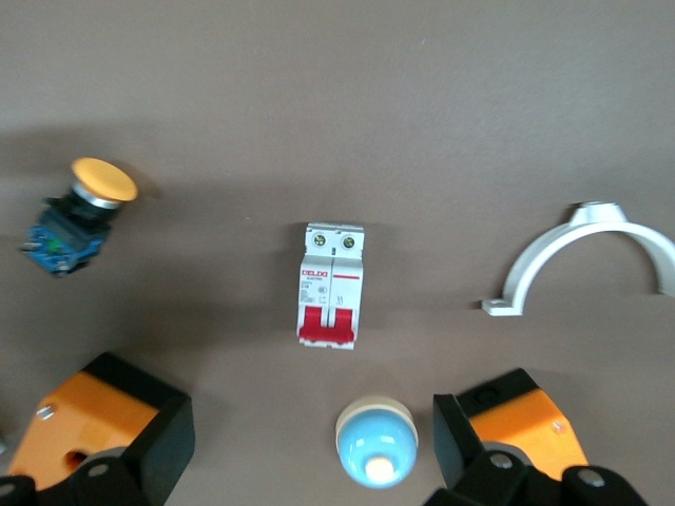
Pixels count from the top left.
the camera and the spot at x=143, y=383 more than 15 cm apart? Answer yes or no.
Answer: Yes
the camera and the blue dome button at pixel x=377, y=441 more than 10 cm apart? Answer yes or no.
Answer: Yes
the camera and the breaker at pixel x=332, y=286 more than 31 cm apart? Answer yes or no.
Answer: No
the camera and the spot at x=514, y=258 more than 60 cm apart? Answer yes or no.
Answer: No
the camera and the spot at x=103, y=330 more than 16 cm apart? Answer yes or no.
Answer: Yes
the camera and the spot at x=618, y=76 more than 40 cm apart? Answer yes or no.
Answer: No
